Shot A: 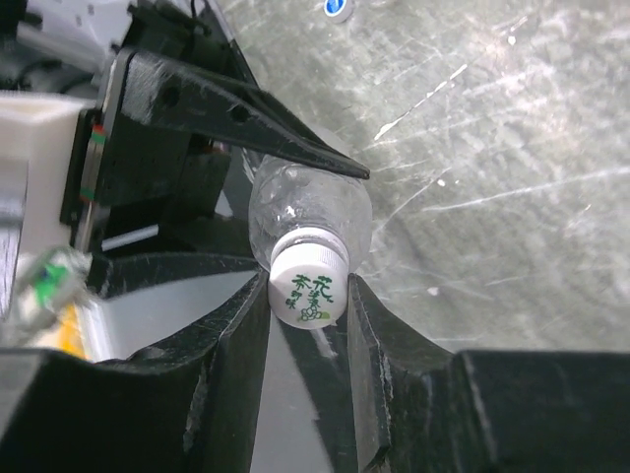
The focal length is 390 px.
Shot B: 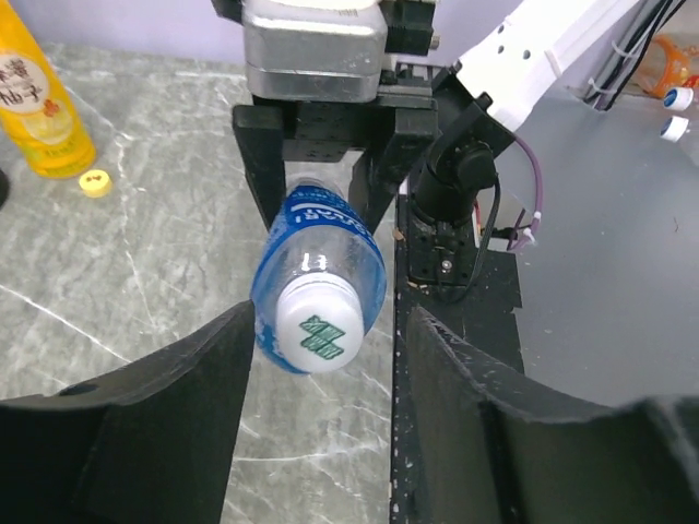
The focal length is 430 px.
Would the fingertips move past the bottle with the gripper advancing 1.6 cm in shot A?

no

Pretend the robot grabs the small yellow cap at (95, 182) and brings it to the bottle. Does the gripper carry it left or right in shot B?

right

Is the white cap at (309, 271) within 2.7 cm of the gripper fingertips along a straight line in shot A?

yes

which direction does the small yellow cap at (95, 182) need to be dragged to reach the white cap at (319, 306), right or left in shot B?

right

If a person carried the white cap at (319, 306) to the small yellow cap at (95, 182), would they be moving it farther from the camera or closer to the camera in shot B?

farther

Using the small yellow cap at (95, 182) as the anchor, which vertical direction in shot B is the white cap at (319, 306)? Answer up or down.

down

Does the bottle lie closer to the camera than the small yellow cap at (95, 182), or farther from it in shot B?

closer

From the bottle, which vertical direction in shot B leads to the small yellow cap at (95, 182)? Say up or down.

up

